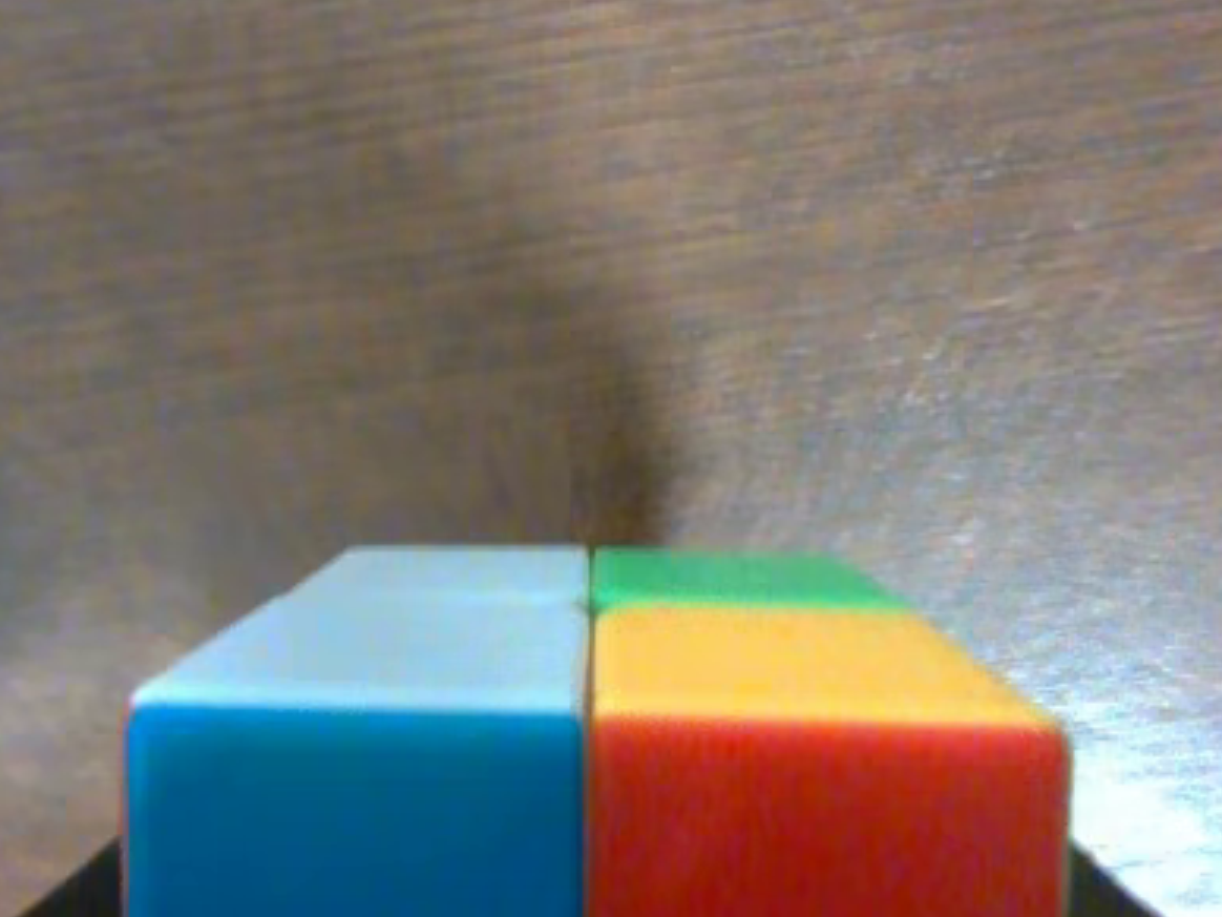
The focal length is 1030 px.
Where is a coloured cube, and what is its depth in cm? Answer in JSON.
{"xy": [587, 754], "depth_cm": 5.9}
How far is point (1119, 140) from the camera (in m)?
0.130
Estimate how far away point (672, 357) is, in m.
0.131
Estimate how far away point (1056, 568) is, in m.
0.131
